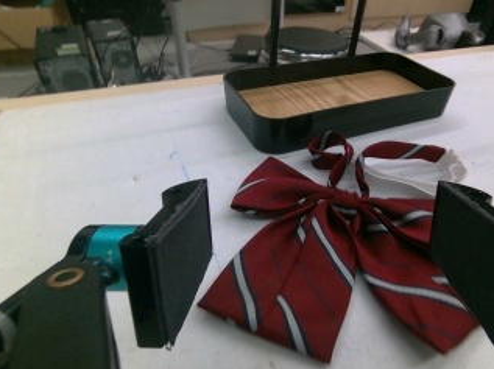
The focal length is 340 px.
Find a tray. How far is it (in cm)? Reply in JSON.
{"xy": [337, 97], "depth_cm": 31.9}
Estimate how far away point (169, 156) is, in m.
0.248
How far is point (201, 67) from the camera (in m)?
2.040
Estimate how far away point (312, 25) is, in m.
2.736
